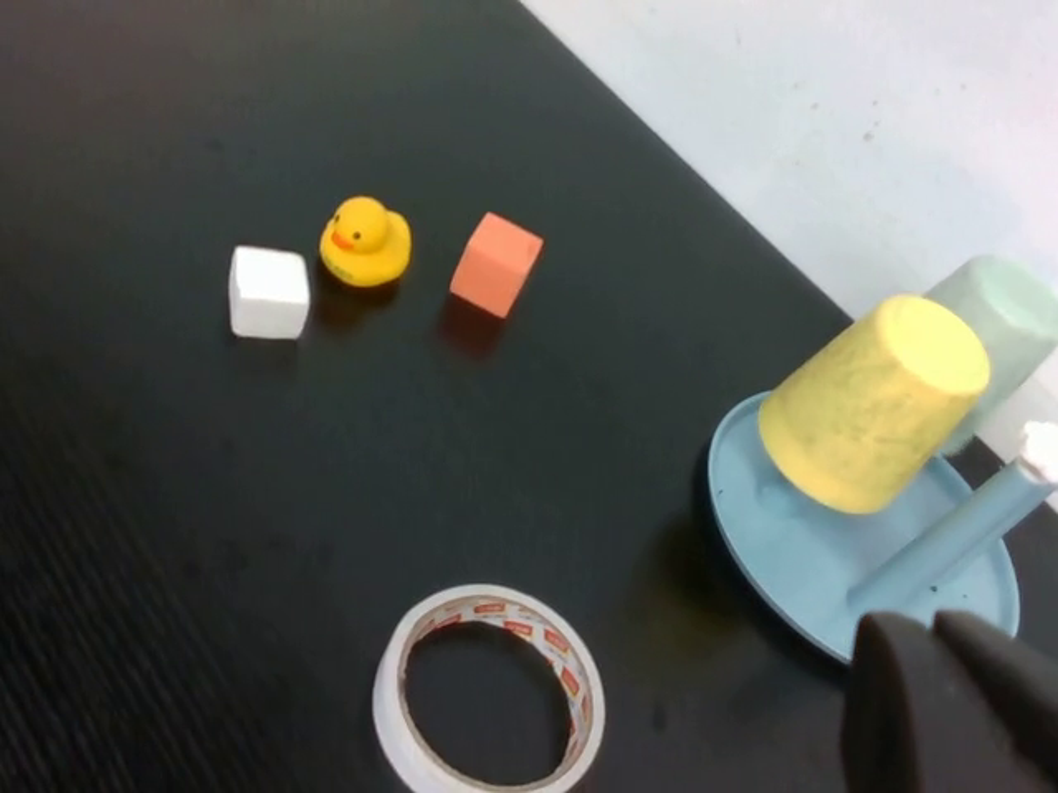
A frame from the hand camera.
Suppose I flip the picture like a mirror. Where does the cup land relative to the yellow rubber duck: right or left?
left
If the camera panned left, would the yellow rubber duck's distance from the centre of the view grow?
no
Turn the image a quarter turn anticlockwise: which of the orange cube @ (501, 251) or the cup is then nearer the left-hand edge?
the orange cube
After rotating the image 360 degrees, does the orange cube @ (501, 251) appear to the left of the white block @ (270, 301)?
no
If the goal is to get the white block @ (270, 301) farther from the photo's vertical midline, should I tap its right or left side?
right
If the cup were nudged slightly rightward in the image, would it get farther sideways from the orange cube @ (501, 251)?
yes
